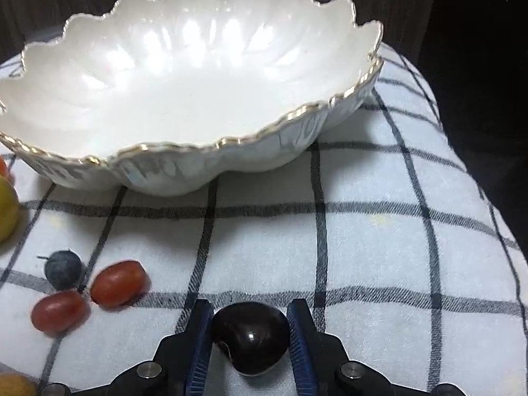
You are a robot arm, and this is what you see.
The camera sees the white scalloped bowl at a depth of 11.2 cm.
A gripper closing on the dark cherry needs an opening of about 2.6 cm.
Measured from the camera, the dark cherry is 10.8 cm away.
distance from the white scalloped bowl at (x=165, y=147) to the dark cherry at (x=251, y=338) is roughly 7.3 cm
